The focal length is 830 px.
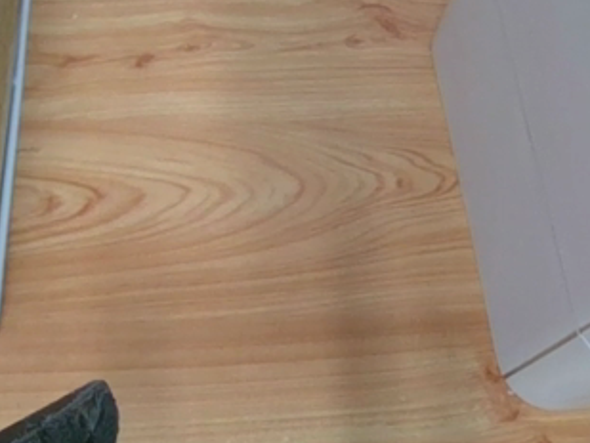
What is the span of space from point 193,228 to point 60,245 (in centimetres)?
5.4

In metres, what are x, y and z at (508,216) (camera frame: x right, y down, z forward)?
(0.084, -0.002, 0.319)

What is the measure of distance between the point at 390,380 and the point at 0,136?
0.187m

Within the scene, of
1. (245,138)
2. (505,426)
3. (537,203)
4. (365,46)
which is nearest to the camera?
(537,203)

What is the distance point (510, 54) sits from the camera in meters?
0.312

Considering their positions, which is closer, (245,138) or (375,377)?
(375,377)

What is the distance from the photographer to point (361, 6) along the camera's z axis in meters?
0.403

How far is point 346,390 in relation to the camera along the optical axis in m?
0.330

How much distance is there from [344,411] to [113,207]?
0.127m

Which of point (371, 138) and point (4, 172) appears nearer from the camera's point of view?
point (4, 172)

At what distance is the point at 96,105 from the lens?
0.368m

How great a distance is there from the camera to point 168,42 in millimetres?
383

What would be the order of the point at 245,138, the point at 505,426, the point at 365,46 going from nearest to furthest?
the point at 505,426
the point at 245,138
the point at 365,46

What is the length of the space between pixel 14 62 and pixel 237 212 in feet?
0.371

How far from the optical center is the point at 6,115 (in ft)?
1.154

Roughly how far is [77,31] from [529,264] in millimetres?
222

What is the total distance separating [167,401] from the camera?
0.322 metres

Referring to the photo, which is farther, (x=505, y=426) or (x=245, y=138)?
(x=245, y=138)

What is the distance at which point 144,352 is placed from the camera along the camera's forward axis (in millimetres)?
328

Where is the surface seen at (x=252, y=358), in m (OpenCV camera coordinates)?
(-0.016, 0.056, 0.332)

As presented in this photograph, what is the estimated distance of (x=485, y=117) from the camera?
0.338 m

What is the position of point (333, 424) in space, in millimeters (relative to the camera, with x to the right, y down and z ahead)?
(16, 82, 324)

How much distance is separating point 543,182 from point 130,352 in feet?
0.559
